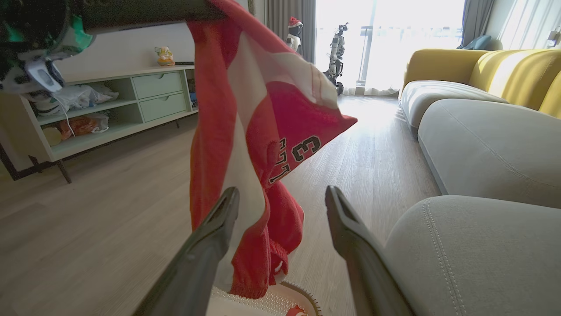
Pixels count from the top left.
**Which is nearer to us in this shot, the point at x=122, y=134 or the point at x=184, y=36? Answer in JSON.**
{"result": "point at x=122, y=134"}

**What's nearer the camera in this picture, the point at x=110, y=227 or the point at x=516, y=167? Answer in JSON.**
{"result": "point at x=516, y=167"}

**What's the range from the camera to the point at x=85, y=97? Use meters. No need to be exact. Answer in JSON.**
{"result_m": 1.2}

**Camera distance of the point at x=53, y=174? Use meters. No need to be exact. Answer in JSON.**
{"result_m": 1.3}

**How far away from the viewer does the point at x=126, y=85 sit? Use meters. No need to be exact. Answer in JSON.**
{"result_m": 1.4}

**Q: distance between the point at x=85, y=97 and the point at x=110, y=227? Use meters. No need to be exact. Answer in JSON.**
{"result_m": 0.9}

